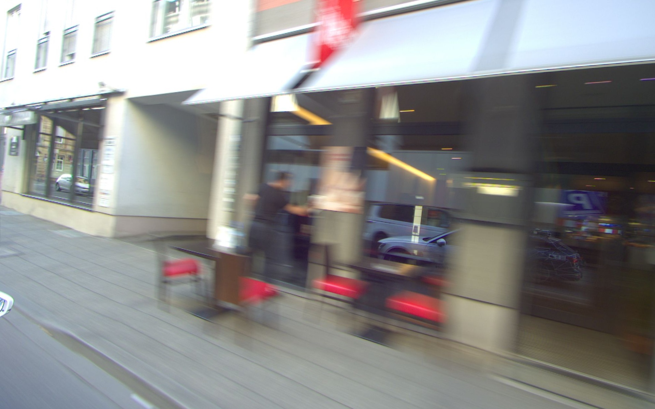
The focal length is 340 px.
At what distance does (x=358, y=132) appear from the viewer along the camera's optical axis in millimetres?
4339

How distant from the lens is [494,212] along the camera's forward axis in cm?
347

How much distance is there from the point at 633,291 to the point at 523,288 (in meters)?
1.96

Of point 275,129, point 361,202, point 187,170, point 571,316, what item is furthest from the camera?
point 187,170

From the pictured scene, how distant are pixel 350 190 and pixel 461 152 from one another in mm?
5396

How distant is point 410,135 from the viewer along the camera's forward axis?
412 cm

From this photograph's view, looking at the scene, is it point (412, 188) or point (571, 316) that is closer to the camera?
point (571, 316)

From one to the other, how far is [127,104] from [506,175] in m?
7.62

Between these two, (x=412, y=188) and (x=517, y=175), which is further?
(x=412, y=188)

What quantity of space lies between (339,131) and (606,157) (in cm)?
664

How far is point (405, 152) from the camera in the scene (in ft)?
31.4

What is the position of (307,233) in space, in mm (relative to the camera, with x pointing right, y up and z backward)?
(-350, -311, -5515)

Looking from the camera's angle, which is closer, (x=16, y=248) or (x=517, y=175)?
(x=517, y=175)

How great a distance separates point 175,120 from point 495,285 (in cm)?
796

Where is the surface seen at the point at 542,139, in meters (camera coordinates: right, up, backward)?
(2.22, 0.74, -3.50)

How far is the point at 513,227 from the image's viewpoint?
3314 millimetres

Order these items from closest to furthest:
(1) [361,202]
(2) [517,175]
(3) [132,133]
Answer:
(2) [517,175], (1) [361,202], (3) [132,133]

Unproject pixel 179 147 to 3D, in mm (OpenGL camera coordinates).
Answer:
(-3795, 1626, -8551)

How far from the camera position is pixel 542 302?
633 cm

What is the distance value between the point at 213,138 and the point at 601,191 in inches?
545

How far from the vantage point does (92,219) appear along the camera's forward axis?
7.91 metres

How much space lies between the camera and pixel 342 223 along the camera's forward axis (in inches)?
173

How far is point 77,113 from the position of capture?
28.4 ft
